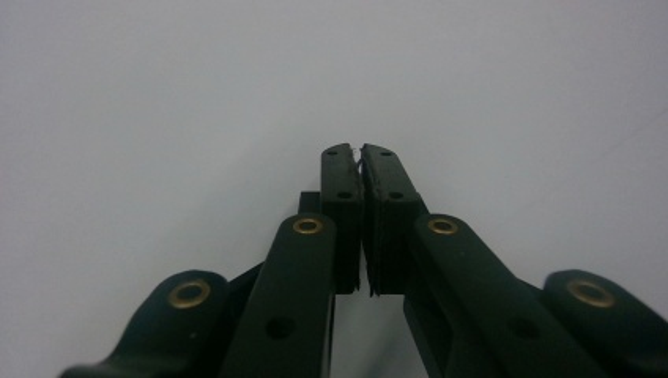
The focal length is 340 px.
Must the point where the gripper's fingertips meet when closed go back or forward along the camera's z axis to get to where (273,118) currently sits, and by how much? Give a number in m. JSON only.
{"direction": "forward", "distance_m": 0.032}

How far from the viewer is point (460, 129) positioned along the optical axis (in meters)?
0.13

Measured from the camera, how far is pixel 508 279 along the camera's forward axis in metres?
0.06

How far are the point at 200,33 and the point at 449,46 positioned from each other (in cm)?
12.0

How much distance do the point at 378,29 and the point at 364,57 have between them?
0.068ft

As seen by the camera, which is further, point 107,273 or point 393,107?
point 393,107

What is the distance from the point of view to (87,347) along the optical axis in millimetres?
101

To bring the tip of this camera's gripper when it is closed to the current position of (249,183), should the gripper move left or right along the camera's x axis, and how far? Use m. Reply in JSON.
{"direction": "left", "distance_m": 0.036}

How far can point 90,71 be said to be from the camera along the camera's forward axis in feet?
0.52

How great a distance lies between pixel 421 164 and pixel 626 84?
94mm

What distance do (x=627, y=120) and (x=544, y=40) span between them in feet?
0.17

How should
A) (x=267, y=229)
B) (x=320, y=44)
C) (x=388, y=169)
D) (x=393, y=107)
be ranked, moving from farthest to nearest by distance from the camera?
(x=320, y=44)
(x=393, y=107)
(x=267, y=229)
(x=388, y=169)

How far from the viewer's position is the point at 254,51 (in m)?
0.16

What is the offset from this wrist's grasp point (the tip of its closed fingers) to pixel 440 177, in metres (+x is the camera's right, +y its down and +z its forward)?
(0.033, 0.000, 0.015)

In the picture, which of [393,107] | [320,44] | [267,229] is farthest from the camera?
[320,44]

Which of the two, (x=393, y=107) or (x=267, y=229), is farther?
(x=393, y=107)

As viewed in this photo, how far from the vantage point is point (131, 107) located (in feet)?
0.48

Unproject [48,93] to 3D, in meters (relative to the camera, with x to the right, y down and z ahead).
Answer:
(-0.129, -0.043, 0.153)

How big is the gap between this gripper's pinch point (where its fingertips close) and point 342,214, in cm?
3.1

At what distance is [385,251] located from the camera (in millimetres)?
81

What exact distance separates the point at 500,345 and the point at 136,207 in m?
0.12

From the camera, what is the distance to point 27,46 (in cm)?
17.0

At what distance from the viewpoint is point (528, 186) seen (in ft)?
0.39

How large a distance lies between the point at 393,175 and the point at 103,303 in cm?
9.8

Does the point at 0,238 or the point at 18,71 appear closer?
the point at 0,238

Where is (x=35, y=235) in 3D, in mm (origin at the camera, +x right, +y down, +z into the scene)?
(-105, 16, 119)

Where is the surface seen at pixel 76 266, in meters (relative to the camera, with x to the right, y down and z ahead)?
(-0.086, 0.026, 0.113)
